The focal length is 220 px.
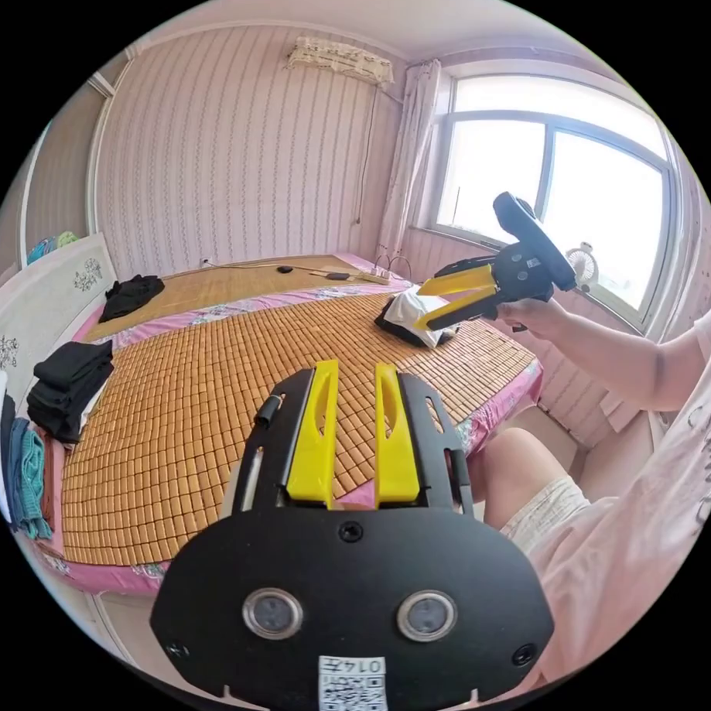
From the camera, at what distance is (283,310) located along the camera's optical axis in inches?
40.35

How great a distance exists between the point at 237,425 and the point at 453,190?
106.20 inches

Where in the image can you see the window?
(558, 191)

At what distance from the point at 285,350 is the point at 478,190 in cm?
233.7

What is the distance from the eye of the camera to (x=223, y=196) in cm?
137.4

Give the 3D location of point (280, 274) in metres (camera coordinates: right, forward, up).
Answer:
(-0.557, 1.511, 0.603)

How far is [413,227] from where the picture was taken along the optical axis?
213.4 centimetres

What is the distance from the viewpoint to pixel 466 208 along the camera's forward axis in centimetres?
177.7

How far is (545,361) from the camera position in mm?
1363

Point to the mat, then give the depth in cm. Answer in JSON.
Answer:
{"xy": [217, 415], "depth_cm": 49.7}

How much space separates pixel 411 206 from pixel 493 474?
8.188 feet

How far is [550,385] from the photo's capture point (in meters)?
1.334

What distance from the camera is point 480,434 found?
1.884 feet

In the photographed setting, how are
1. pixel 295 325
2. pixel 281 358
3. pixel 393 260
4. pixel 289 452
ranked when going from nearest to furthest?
pixel 289 452
pixel 281 358
pixel 295 325
pixel 393 260

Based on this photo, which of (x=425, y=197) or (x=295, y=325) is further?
(x=425, y=197)

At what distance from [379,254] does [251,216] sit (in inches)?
58.14

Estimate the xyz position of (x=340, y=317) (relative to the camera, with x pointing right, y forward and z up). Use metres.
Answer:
(-0.073, 1.022, 0.178)

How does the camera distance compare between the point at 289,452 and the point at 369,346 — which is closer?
the point at 289,452

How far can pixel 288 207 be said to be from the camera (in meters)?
1.745
